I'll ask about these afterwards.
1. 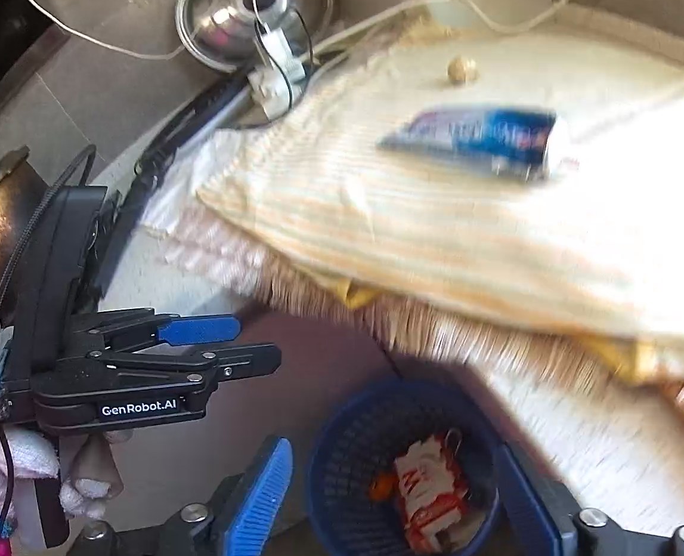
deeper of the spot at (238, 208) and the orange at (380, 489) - the orange at (380, 489)
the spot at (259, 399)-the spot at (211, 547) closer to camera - the spot at (211, 547)
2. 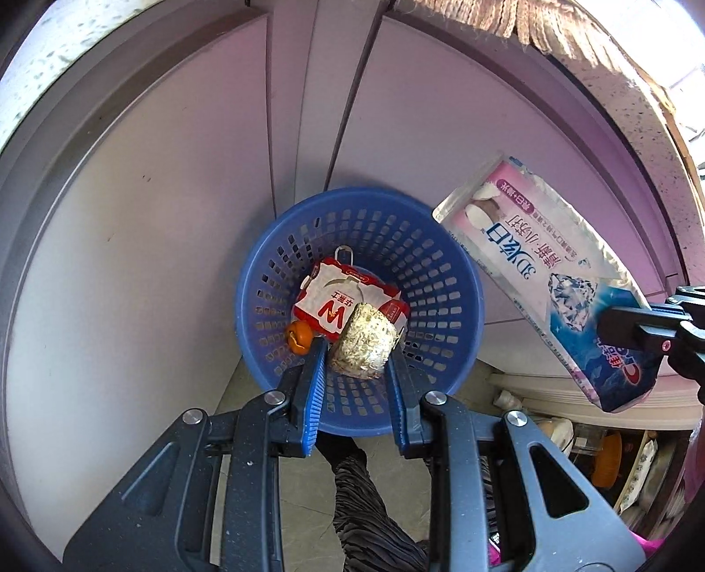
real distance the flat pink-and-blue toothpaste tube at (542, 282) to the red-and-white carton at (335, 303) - 30.3 cm
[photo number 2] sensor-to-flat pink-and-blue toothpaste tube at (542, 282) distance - 10.8 cm
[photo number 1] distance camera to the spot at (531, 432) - 13.9 cm
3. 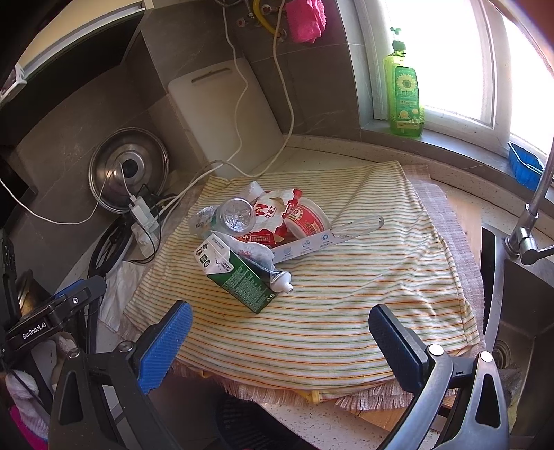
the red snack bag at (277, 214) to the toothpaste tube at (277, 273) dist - 15.0 cm
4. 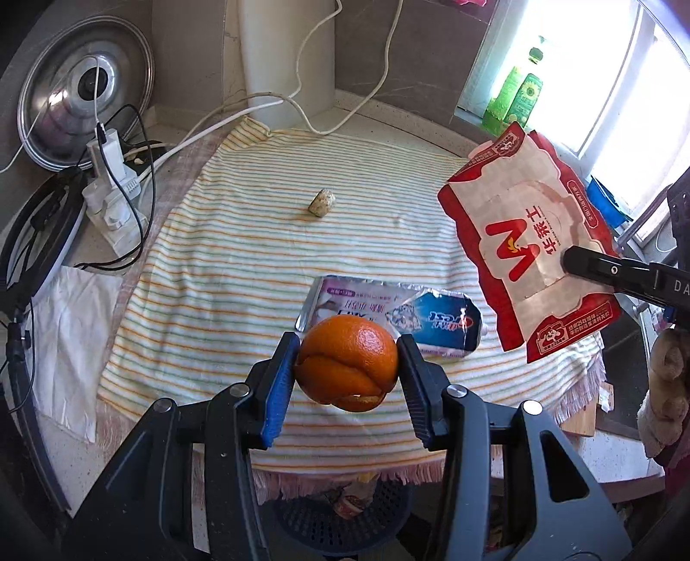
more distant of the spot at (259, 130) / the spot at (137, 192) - the spot at (259, 130)
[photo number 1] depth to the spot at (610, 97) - 25.8 cm
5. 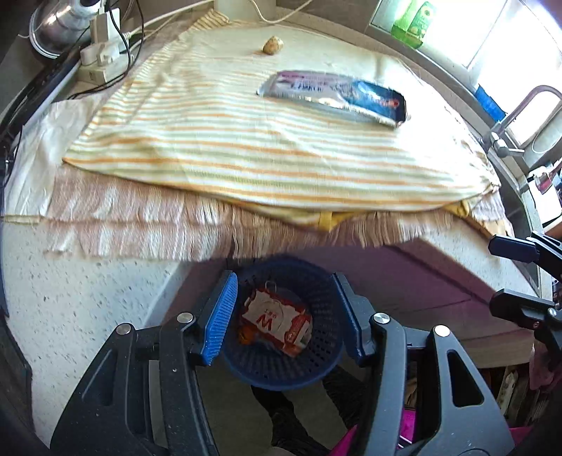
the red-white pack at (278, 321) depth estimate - 46.3 cm
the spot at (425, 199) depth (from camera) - 17.7 cm
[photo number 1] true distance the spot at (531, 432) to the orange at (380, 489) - 46.7 cm
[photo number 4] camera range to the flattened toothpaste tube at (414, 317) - 21.8 cm
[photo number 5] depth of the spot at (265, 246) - 16.4 cm
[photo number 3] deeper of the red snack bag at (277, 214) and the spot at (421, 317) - the red snack bag at (277, 214)
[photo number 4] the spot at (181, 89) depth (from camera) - 35.0 cm
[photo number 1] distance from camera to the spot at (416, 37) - 46.9 cm
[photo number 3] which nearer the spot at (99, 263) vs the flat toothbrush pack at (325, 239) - the flat toothbrush pack at (325, 239)
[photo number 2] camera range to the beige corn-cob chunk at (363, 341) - 10.2 cm
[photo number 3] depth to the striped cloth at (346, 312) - 24.9 cm
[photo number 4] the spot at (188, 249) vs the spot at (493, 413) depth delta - 17.4 cm
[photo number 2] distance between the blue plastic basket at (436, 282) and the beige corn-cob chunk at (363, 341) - 26.2 cm
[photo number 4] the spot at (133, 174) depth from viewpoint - 23.4 cm
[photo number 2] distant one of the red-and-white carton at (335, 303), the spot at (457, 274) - the red-and-white carton at (335, 303)
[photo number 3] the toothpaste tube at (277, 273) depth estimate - 26.8 cm
